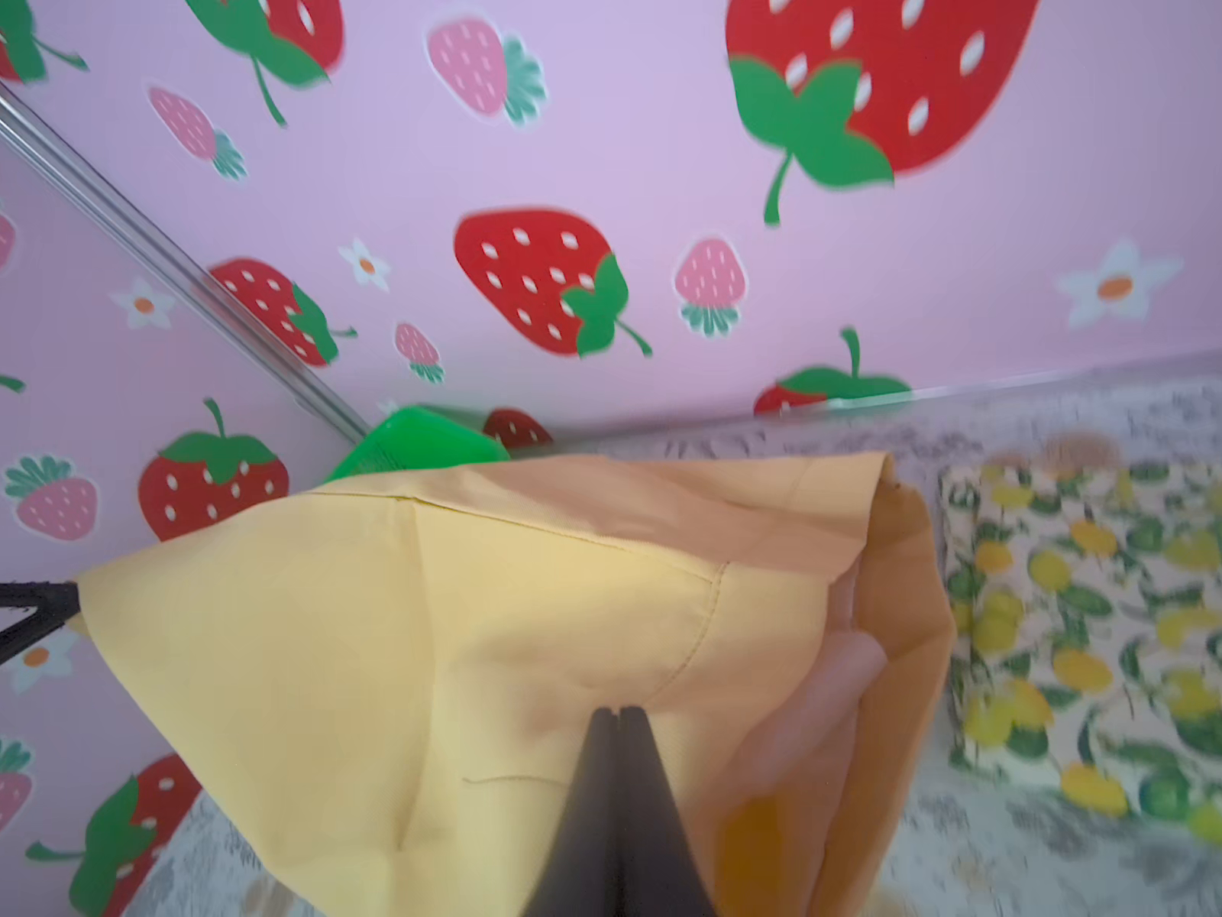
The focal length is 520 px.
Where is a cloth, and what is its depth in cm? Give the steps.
Position in the image: (1156, 594)
Opposite edges: (1151, 463), (1151, 820)
Size in the image = 820 − 463 = 357 px
True size ≈ 19.6 cm
Depth = focal length × true size ÷ size in the image = 520 × 19.6 ÷ 357 = 28.5 cm
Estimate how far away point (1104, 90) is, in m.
0.292
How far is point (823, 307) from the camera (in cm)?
44.7
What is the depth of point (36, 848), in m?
0.554
